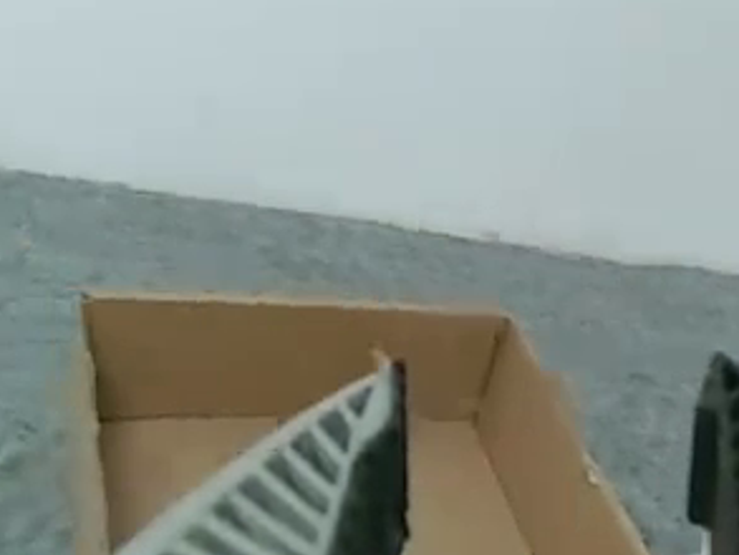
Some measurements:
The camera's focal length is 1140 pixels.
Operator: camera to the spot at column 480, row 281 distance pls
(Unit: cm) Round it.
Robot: 63 centimeters
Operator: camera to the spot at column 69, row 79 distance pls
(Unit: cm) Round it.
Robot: 58 centimeters
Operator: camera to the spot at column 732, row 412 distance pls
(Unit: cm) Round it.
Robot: 11 centimeters
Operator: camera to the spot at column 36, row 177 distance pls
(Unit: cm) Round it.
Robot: 59 centimeters
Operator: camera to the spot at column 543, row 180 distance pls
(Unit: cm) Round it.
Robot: 65 centimeters
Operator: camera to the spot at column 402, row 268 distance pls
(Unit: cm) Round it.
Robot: 62 centimeters
